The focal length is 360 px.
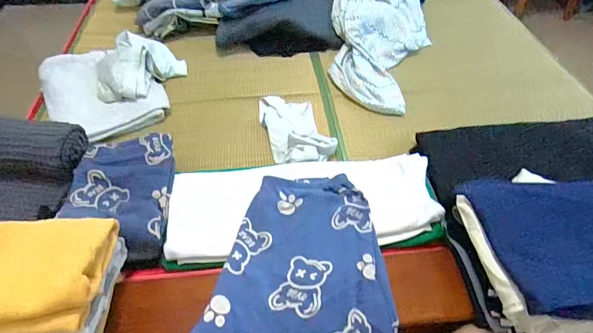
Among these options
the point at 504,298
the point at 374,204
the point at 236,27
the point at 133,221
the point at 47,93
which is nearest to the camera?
the point at 504,298

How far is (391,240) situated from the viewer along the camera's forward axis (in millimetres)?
682

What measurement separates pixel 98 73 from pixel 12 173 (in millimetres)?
324

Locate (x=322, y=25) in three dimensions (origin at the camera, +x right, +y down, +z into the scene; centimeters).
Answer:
(7.7, -42.4, 109.1)

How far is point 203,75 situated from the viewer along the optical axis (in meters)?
1.032

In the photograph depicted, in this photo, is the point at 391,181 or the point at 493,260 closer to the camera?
the point at 493,260

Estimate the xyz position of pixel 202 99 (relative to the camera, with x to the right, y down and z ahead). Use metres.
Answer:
(-0.249, -0.178, 0.961)

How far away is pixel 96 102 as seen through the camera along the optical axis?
92.4 cm

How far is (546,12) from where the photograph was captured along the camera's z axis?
2149 millimetres

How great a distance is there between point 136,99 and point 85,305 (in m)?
0.582

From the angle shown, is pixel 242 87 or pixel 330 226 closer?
pixel 330 226

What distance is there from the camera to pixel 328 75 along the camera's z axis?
1.009 meters

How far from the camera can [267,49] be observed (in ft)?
3.634

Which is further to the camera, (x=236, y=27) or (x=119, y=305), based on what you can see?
(x=236, y=27)

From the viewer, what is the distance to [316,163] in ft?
2.597

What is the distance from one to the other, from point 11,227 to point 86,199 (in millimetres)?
150

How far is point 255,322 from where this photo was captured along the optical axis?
22.05 inches

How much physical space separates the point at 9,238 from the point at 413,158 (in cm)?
69.9

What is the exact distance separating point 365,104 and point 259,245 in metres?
0.489

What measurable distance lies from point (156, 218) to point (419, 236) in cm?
47.6

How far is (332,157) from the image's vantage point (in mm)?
831

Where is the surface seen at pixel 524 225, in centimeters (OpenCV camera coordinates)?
(41.4, 10.8, 66.1)

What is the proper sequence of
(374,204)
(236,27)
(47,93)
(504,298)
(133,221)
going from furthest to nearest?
(236,27) > (47,93) > (374,204) > (133,221) > (504,298)
